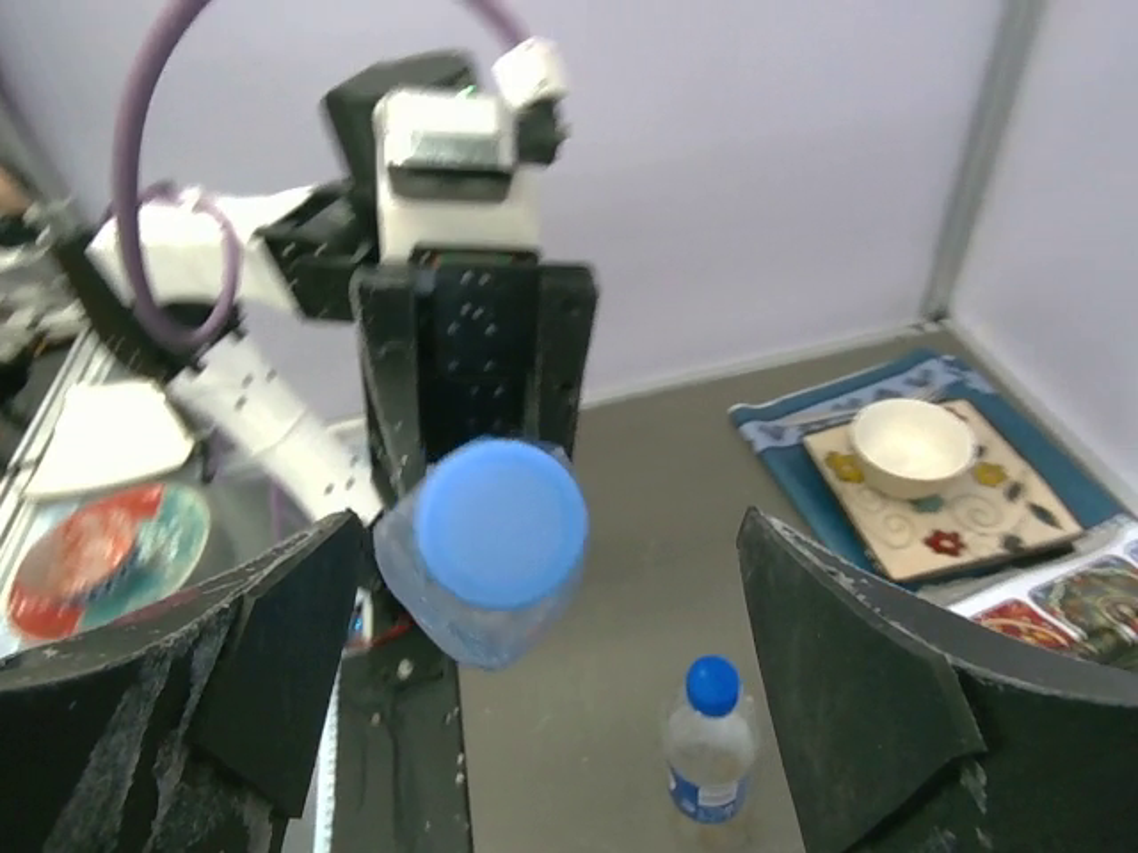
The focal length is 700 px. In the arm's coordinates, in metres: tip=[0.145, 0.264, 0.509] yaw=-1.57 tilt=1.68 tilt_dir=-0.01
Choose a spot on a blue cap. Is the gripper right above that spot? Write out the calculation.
Blue cap: pixel (500, 510)
Where the gripper would land: (551, 526)
Gap right in the image: about -0.008 m
Gap up in the image: about -0.007 m (as if seen from straight overhead; perspective puts the point's pixel above the landing spot)
Image right, in the arm's axes = (cos(yaw), sin(yaw)) = (cos(-1.57), sin(-1.57)) = (0.001, -1.000)
Image up, in the arm's axes = (-sin(yaw), cos(yaw)) = (1.000, 0.001)
Move = gap right * image right + gap up * image up = -0.008 * (0.001, -1.000) + (-0.007) * (1.000, 0.001) = (-0.007, 0.008) m
Target = tip + move = (0.145, 0.264) + (-0.007, 0.008) = (0.138, 0.272) m
Length of the move = sqrt((-0.007)^2 + 0.008^2) = 0.011 m
Lined up (within 0.02 m)? 0.011 < 0.02, so yes
